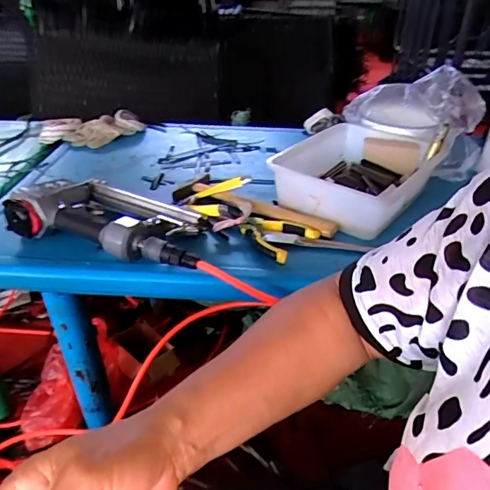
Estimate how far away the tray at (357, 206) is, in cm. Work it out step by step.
Endpoints: (266, 162), (433, 172)
True span ≈ 27.2 cm
Span in pixels = sqrt((433 - 266)^2 + (172 - 162)^2) = 167 px
Focal length ≈ 440 px
Distance = focal length * true span / span in pixels = 440 * 27.2 / 167 = 71.7 cm
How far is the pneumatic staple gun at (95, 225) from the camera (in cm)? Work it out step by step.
Endpoints: (3, 212), (198, 259)
True span ≈ 28.0 cm
Span in pixels = sqrt((198 - 3)^2 + (259 - 212)^2) = 201 px
Distance = focal length * true span / span in pixels = 440 * 28.0 / 201 = 61.3 cm
